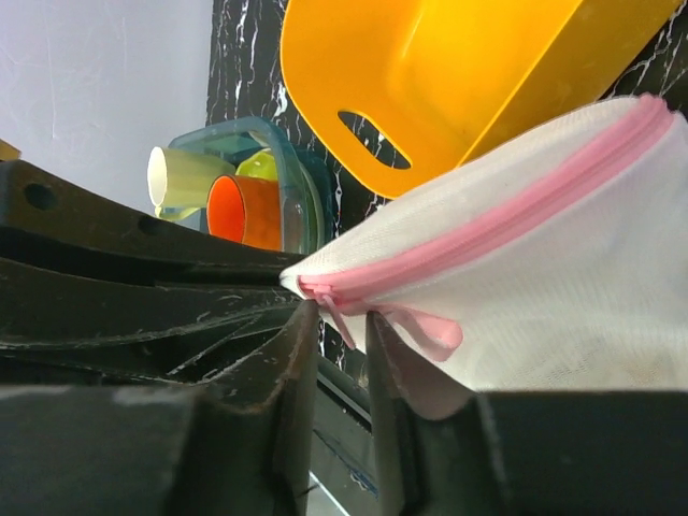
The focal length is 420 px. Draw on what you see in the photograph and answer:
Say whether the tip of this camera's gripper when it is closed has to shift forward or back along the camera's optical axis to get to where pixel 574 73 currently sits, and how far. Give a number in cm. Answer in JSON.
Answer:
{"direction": "forward", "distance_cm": 6.2}

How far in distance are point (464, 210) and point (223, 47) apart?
2.168 feet

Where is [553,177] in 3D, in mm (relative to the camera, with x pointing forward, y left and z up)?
(118, -58, 24)

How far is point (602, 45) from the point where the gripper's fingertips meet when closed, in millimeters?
190

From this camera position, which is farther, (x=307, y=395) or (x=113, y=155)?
(x=113, y=155)

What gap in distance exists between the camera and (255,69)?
58.6cm

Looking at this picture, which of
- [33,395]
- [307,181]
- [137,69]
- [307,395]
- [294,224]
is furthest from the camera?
[137,69]

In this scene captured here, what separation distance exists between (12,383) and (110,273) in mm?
38

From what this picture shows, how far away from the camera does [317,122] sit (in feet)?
1.025

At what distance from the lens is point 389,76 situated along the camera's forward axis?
0.383 metres

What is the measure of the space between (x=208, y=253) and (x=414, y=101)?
11.37 inches

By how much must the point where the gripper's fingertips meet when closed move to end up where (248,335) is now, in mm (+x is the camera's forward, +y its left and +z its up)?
(30, 41, -12)

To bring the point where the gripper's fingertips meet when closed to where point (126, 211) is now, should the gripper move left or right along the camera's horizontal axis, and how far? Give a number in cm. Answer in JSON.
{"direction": "left", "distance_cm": 7.1}

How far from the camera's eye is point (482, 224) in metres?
0.120

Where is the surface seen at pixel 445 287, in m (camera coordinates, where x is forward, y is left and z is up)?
(0.131, -0.030, -0.008)

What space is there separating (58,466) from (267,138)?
1.365 ft

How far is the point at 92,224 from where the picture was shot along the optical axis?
0.126 metres

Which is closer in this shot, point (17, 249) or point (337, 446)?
point (17, 249)

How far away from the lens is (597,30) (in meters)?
0.193

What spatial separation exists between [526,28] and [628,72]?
0.079m

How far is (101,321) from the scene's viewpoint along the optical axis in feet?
0.390

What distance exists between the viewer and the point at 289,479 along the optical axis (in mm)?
74

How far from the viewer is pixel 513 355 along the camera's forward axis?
0.533 feet

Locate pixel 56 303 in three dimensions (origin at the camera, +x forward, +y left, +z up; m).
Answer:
(0.111, 0.078, -0.011)

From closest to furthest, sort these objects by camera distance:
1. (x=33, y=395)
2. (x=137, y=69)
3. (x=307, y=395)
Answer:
(x=33, y=395), (x=307, y=395), (x=137, y=69)

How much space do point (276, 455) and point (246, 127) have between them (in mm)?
437

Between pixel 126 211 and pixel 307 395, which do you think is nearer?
pixel 307 395
